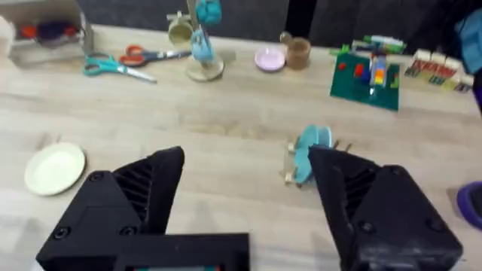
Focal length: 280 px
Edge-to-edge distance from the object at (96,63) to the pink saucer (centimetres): 25.7
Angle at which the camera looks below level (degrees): 60
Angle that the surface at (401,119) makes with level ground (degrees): 0
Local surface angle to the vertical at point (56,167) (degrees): 88
